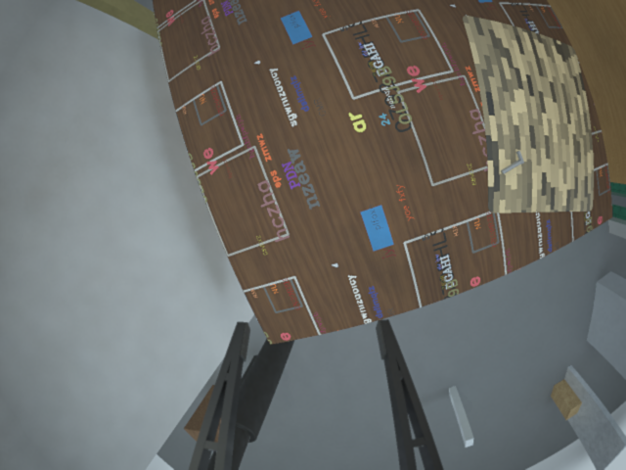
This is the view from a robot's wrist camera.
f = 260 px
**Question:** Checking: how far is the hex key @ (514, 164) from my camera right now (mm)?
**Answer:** 249 mm

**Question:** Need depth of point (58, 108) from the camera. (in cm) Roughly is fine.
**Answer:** 18 cm

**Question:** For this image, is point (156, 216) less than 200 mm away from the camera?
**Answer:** No

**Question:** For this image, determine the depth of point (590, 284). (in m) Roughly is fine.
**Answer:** 1.03 m

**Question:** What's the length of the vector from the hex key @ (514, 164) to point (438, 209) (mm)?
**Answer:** 128 mm

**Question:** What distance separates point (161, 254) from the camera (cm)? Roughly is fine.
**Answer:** 34 cm

